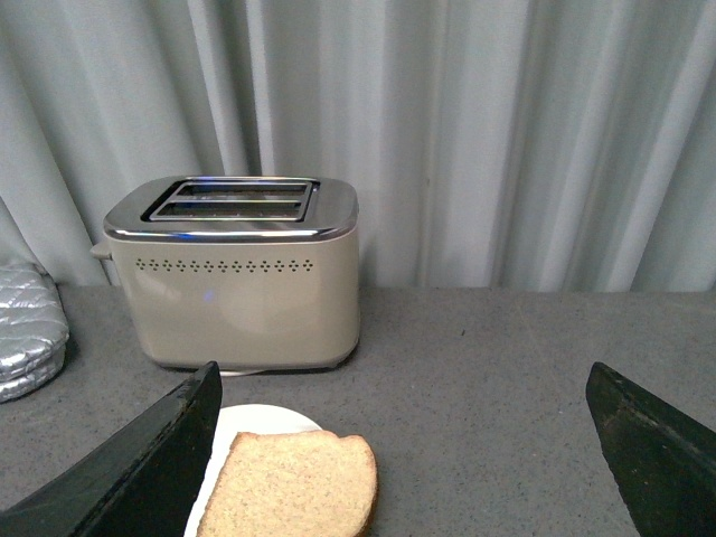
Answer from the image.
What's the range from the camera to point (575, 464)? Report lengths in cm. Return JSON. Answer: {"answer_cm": 40.1}
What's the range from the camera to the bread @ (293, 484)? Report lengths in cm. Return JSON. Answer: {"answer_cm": 36.0}
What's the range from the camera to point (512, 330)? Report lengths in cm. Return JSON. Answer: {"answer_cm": 57.7}
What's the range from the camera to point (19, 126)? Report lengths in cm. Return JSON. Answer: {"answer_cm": 55.0}
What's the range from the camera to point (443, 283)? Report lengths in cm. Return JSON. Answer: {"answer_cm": 70.5}
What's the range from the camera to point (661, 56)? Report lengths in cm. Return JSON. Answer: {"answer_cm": 52.6}
